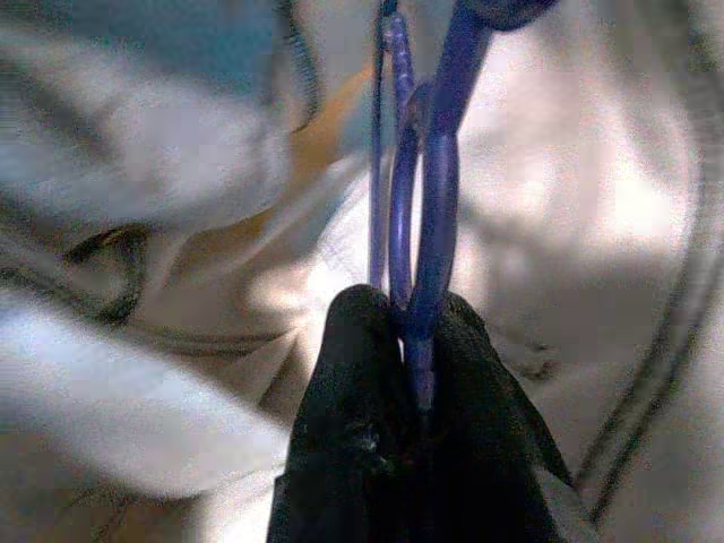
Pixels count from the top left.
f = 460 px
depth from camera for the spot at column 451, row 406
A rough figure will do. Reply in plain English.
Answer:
7cm, roughly.
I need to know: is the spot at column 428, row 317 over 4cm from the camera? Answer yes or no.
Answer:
yes
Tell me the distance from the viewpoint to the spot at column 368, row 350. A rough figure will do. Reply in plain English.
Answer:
7cm.
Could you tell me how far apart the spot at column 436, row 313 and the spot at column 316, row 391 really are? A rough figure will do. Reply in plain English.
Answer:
2cm
